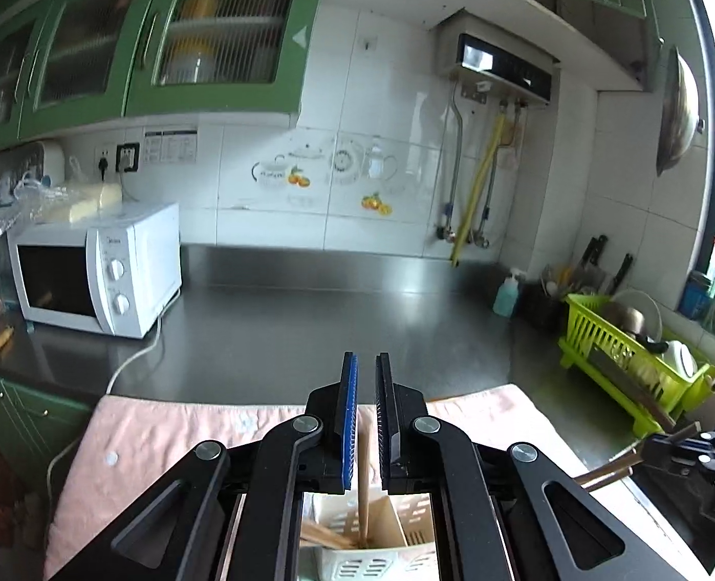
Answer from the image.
**Question:** What's the distance to the point at 445,417 from the camera position, in mm? Just the number.
**Answer:** 496

**Question:** What's the camera's distance to the point at 486,183, in mm? Just the number.
**Answer:** 956

**Question:** What distance is the point at 254,154 from the camera at, in mm? Just the number.
**Answer:** 801

**Question:** is the point at 406,337 closer than 300 mm to the camera
**Answer:** No

**Question:** What is the distance between the point at 486,183 and the point at 406,337, measured point to point, in mm? Just the number.
**Answer:** 598

